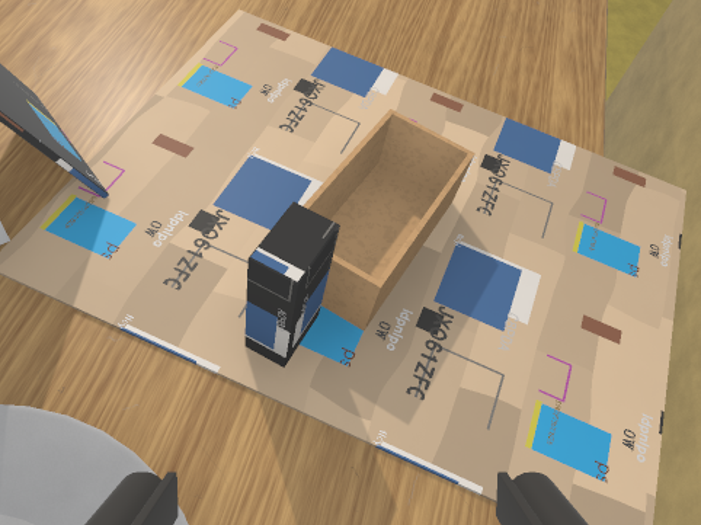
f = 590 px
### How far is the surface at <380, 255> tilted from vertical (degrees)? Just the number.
90

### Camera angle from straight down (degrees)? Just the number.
37

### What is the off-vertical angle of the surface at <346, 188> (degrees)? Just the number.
1

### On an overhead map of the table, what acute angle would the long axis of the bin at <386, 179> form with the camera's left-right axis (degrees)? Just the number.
60

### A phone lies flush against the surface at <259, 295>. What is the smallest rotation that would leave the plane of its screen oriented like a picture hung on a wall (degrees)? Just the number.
0

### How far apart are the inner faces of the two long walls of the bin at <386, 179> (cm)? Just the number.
6

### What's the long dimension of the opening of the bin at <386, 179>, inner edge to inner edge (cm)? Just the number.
12

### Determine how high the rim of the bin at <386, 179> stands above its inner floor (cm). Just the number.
4

